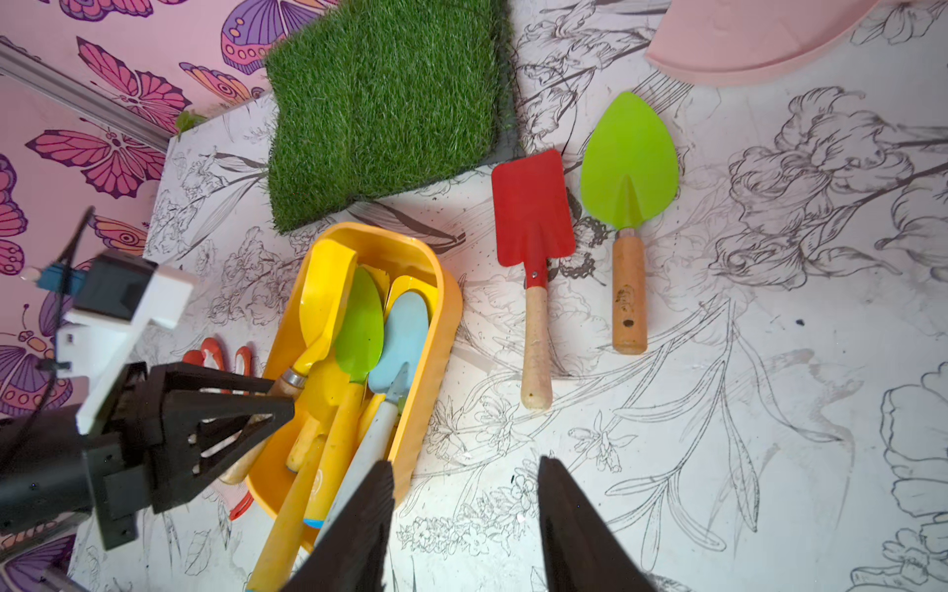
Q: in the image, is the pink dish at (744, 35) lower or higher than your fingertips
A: Higher
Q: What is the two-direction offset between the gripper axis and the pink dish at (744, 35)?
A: Right: 21.4cm and up: 13.8cm
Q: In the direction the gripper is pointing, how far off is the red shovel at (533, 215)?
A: 22.8cm
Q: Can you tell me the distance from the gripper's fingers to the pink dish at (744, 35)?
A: 35.8cm
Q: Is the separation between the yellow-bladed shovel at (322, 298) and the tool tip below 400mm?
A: Yes
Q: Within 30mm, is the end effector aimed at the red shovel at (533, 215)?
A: No
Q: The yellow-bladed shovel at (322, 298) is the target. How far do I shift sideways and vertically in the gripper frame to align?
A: Left: 12.5cm and down: 4.6cm
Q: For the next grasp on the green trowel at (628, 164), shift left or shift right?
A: Right
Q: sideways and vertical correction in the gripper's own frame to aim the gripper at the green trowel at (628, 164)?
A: Right: 12.9cm and up: 5.3cm
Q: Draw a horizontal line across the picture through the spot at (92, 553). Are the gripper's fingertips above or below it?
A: Above
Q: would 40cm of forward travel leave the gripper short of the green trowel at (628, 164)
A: No
